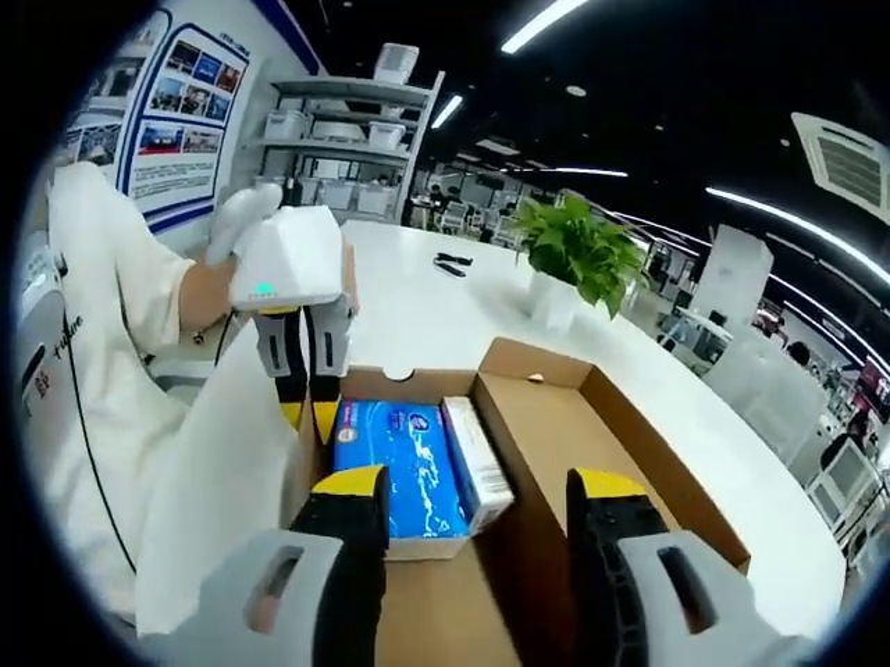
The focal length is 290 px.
### teleop here, will the narrow white carton @ (476, 466) fit between the pads at 0.59 in open?
no

### what is distance of the brown shoe box @ (633, 431) to the camera
Use a full sentence.
The brown shoe box @ (633, 431) appears at a camera distance of 10.6 in.

### Which one's nearer, the narrow white carton @ (476, 466) or the white table @ (417, 306)? Use a full sentence.
Checking the narrow white carton @ (476, 466) against the white table @ (417, 306), the one with less depth is the narrow white carton.

### what depth is the blue soft tissue pack @ (401, 466) at
Use a full sentence.
From the viewpoint of this photo, the blue soft tissue pack @ (401, 466) is 8.0 in away.

### Tell me the distance from the viewpoint to the potted green plant @ (577, 243). Use a full sentence.
From where the picture was taken, the potted green plant @ (577, 243) is about 23.7 in away.

